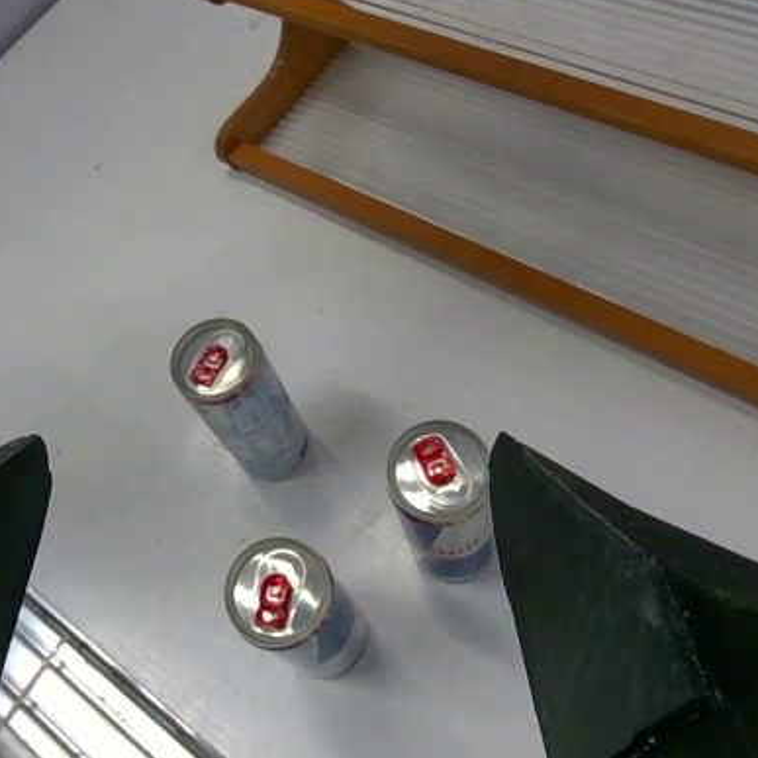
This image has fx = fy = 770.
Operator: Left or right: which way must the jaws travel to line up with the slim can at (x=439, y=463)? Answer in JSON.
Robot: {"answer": "right"}
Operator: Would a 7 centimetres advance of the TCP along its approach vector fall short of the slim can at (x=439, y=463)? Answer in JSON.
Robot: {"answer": true}
